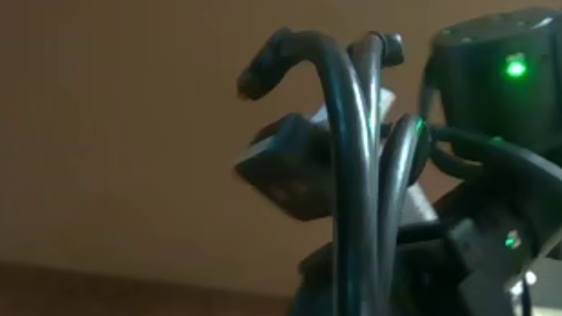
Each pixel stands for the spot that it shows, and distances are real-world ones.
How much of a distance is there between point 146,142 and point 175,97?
3.26 inches

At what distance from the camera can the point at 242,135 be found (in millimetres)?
902

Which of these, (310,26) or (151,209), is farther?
(151,209)

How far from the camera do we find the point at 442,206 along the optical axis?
0.891 ft

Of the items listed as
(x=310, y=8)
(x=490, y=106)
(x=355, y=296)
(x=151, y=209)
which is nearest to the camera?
(x=355, y=296)

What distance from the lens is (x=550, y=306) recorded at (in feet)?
9.473

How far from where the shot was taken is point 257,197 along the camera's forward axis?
0.933 metres

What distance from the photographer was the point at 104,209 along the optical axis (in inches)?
37.28

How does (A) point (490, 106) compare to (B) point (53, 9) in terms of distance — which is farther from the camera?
(B) point (53, 9)

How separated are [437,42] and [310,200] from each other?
95mm

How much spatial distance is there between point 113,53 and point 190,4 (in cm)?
12.9

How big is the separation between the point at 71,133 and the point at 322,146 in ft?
2.449

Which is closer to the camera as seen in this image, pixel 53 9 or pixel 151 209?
pixel 53 9

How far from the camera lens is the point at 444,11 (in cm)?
83.2

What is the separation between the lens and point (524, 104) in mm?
258

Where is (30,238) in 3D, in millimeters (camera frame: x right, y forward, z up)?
(-381, 966, -127)

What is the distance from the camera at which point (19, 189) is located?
94.4 cm

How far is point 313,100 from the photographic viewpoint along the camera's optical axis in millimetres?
882

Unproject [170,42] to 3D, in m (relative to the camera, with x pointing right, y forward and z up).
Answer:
(-0.150, 0.866, 0.160)

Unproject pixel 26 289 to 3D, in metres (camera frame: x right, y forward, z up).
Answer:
(-0.364, 0.904, -0.193)

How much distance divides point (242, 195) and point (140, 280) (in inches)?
8.44

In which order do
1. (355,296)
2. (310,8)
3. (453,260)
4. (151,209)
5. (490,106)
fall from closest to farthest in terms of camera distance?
(355,296) < (453,260) < (490,106) < (310,8) < (151,209)

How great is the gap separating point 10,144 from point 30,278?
0.201 meters
